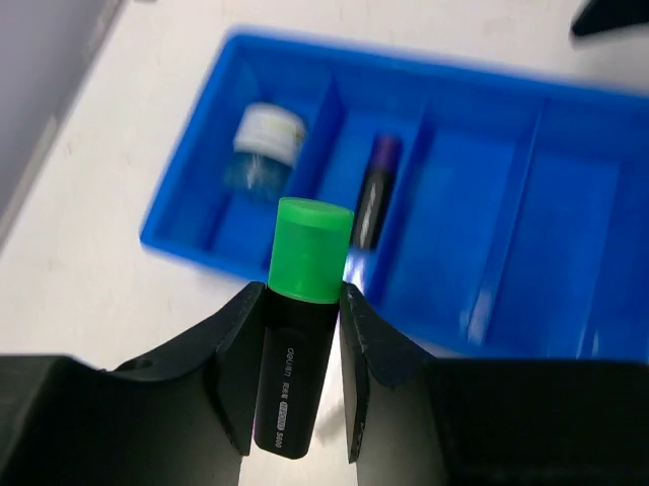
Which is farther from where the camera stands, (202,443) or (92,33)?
(92,33)

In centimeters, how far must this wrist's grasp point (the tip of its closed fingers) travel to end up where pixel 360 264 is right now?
18.9

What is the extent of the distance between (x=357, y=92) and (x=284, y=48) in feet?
0.236

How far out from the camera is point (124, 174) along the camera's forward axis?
0.413 meters

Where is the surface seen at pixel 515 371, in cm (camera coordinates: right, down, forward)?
(1.6, 1.0, 3.3)

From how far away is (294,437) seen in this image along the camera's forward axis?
137 mm

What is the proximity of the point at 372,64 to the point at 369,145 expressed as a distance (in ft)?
0.253

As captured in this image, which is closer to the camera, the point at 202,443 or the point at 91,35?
the point at 202,443

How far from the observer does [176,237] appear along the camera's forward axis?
32.8 centimetres

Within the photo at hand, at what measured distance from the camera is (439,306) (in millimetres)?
321

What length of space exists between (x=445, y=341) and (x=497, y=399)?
0.244 m

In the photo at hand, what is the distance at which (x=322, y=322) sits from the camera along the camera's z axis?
13.2 cm

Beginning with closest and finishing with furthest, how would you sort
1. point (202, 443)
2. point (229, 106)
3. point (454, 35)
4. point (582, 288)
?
point (202, 443), point (582, 288), point (229, 106), point (454, 35)

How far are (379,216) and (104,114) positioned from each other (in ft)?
1.078

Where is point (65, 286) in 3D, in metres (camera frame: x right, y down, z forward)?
(-0.251, 0.039, 0.393)

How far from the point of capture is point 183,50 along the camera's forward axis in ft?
1.443

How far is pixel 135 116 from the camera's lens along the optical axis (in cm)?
42.9

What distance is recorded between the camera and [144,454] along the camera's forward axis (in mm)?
53

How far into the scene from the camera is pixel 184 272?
1.227 ft

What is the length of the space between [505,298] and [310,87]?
24.7 centimetres

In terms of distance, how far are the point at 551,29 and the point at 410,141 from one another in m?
0.172

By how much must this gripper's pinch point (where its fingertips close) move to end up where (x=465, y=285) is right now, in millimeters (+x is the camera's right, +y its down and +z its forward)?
(126, 14, 172)

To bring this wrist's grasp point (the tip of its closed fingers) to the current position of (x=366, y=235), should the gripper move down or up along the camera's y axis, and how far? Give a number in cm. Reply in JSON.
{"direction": "up", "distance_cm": 2.6}

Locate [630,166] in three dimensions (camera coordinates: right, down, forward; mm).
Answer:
(243, -62, 305)

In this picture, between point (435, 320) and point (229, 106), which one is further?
point (229, 106)

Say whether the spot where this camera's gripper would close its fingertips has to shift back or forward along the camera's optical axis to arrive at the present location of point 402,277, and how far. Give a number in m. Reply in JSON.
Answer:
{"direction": "forward", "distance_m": 0.182}

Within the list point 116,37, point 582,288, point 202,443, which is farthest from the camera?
point 116,37
